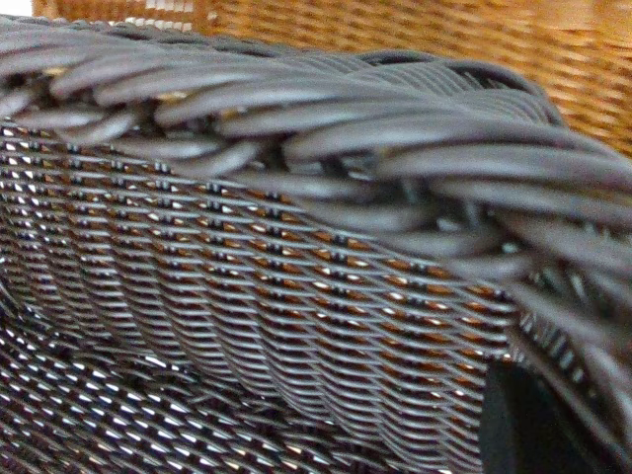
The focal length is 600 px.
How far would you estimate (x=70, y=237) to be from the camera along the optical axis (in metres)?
0.227

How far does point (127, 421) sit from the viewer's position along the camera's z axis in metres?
0.223

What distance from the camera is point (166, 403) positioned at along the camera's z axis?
0.228 m

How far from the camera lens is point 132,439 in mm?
220

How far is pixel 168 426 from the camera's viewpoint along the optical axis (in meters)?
0.224

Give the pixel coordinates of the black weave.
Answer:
(297, 296)

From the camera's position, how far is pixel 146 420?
0.734 feet

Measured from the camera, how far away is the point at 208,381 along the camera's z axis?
0.230 meters
